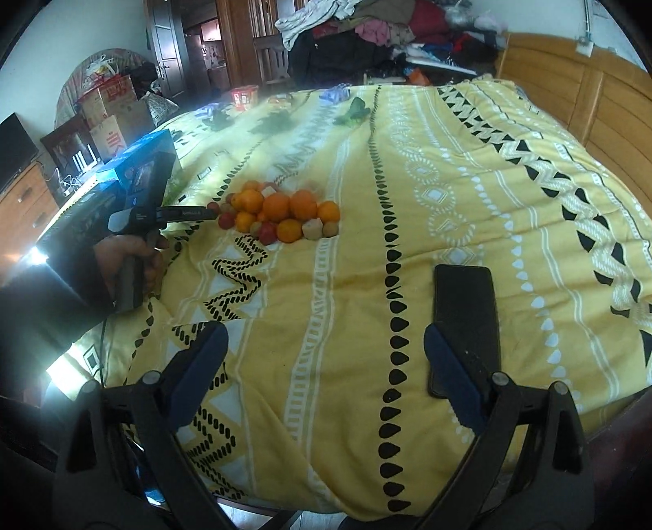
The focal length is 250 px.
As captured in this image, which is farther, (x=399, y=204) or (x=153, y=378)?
(x=399, y=204)

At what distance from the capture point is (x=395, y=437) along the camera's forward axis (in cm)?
16.1

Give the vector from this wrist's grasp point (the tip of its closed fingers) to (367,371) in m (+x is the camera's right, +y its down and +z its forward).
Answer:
(0.040, 0.065, 0.080)

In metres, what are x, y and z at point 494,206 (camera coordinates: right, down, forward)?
(0.284, -0.088, 0.335)

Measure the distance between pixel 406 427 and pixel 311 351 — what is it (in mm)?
115

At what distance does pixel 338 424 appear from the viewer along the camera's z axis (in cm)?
18.0

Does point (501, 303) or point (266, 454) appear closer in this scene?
point (266, 454)

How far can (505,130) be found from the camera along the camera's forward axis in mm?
468

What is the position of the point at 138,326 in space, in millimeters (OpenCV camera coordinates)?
(-244, 89, 260)

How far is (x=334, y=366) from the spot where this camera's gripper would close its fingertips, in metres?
0.107

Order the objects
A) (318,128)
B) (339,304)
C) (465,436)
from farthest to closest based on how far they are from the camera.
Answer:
(318,128), (339,304), (465,436)

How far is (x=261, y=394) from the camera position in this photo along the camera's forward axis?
0.645 ft

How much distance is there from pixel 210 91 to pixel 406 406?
10.542 ft

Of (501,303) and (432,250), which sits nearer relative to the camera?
(501,303)

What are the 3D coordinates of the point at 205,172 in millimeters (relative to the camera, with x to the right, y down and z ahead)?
(-279, -208, 528)

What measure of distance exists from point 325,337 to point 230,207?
0.298 metres

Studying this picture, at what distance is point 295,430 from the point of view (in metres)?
0.179

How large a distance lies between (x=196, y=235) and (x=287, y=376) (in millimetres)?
286

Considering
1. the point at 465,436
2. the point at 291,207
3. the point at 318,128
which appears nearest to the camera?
the point at 465,436

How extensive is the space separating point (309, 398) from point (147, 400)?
17.1 cm

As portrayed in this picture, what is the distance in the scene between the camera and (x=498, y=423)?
0.046 m

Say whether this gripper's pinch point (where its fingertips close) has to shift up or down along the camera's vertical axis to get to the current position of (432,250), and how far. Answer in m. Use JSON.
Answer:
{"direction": "up", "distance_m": 0.047}

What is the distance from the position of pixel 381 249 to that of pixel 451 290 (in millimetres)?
102

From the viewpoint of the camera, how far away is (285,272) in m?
0.309

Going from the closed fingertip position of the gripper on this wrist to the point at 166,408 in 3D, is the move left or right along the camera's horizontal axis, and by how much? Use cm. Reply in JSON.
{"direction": "left", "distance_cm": 4.9}

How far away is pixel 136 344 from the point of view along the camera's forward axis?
0.242 meters

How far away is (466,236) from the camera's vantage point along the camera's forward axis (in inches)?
11.55
